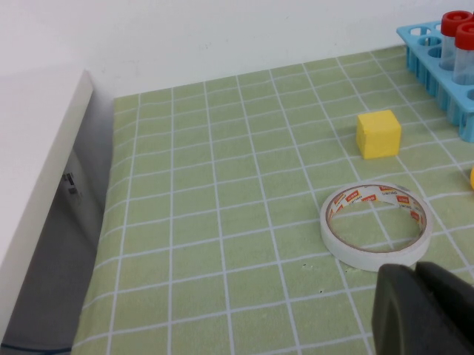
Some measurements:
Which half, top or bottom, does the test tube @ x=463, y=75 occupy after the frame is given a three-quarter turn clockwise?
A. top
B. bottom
A

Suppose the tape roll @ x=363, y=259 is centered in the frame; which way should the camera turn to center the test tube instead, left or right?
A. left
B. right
B

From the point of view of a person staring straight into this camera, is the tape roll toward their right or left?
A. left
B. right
A

